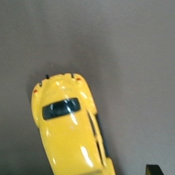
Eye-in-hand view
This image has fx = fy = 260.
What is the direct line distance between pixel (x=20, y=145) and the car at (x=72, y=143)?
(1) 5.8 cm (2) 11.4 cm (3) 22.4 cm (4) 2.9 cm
(1) 5.8 cm
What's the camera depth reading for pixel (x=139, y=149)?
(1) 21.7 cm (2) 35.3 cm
(1) 21.7 cm
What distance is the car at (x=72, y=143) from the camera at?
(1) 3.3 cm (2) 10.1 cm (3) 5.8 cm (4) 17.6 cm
(4) 17.6 cm
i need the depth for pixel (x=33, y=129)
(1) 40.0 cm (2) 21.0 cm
(2) 21.0 cm
